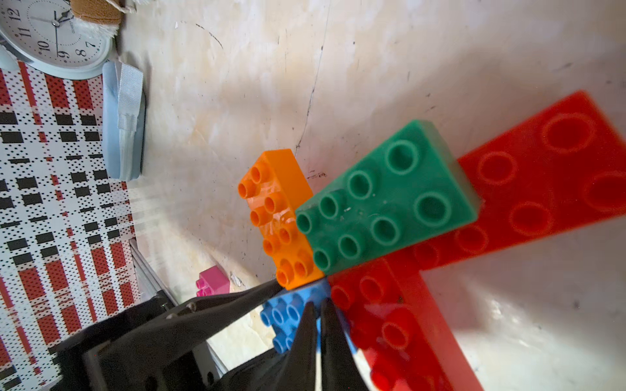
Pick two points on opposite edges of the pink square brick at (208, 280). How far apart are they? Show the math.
True size ≈ 3.4 cm
Edges: (196, 282), (228, 279)
Size in the image = √((228 − 196)² + (282 − 279)²) = 32 px
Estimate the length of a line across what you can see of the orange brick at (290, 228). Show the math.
True size ≈ 6.3 cm
Edges: (259, 157), (314, 280)
Size in the image = √((314 − 259)² + (280 − 157)²) = 135 px
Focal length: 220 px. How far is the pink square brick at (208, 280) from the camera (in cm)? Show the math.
Depth = focal length × true size / size in the image = 220 × 3.4 / 32 = 23.4 cm
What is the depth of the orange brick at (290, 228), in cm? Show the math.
Depth = focal length × true size / size in the image = 220 × 6.3 / 135 = 10.3 cm
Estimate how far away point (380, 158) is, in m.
0.070
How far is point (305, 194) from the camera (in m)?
0.110
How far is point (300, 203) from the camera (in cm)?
10.6
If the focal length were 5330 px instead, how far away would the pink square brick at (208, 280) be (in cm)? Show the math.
Depth = focal length × true size / size in the image = 5330 × 3.4 / 32 = 566.3 cm
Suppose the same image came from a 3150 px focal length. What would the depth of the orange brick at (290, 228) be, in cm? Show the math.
Depth = focal length × true size / size in the image = 3150 × 6.3 / 135 = 147.0 cm
